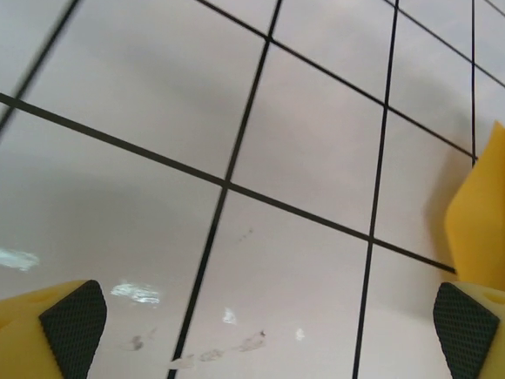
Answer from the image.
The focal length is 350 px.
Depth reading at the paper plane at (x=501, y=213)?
25.5 centimetres
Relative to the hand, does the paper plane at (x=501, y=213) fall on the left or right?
right
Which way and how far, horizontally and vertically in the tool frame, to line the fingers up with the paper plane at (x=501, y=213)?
right by 17.5 centimetres, down by 6.9 centimetres
